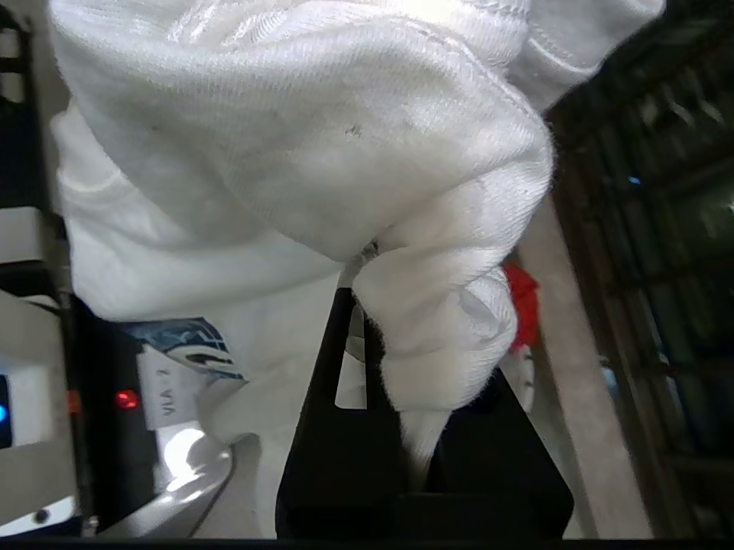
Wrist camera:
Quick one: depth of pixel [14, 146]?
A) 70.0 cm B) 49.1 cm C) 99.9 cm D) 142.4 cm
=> B
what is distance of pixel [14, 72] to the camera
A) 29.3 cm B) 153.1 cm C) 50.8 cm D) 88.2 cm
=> C
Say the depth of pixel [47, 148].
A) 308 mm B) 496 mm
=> B
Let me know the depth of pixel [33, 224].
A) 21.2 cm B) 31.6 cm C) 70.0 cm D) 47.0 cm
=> D
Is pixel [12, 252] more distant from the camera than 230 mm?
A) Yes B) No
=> A
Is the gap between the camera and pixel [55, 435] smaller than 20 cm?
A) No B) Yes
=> A
